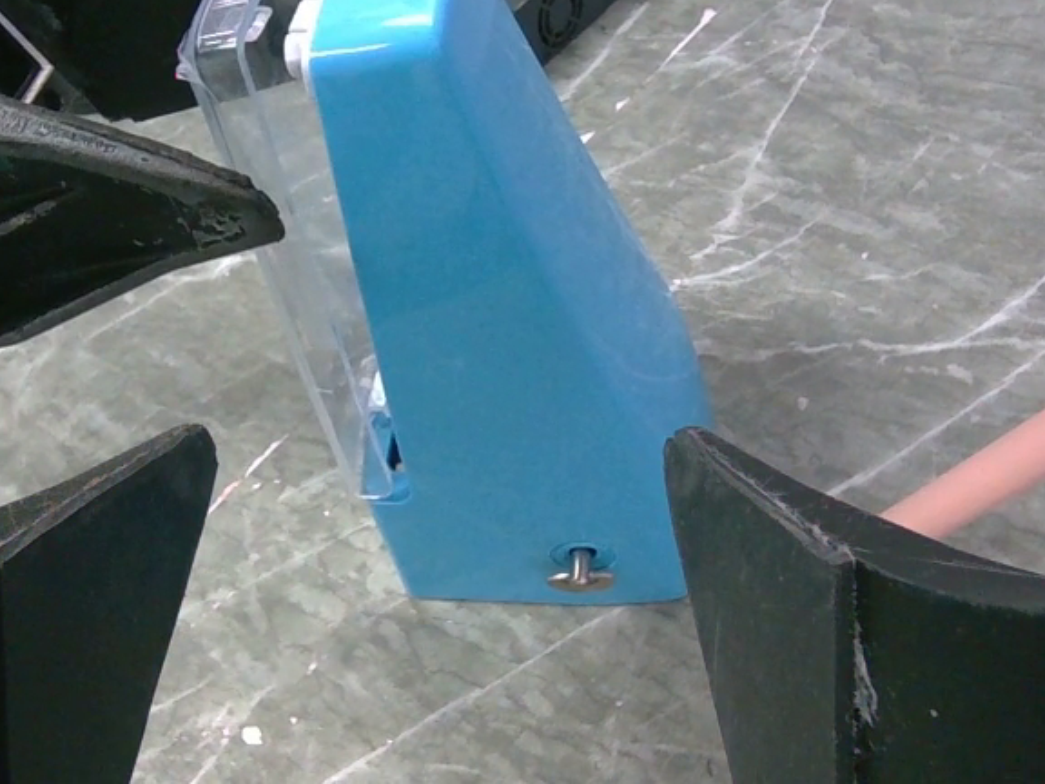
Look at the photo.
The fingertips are fourteen centimetres off the tabletop.
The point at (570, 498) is seven centimetres above the tabletop.
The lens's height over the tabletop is twenty-six centimetres.
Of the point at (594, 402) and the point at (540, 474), the point at (540, 474) is lower.
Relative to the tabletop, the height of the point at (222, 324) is zero centimetres.
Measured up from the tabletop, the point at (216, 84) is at twenty centimetres.
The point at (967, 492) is six centimetres above the tabletop.
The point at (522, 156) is seventeen centimetres above the tabletop.
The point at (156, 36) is eighteen centimetres above the tabletop.
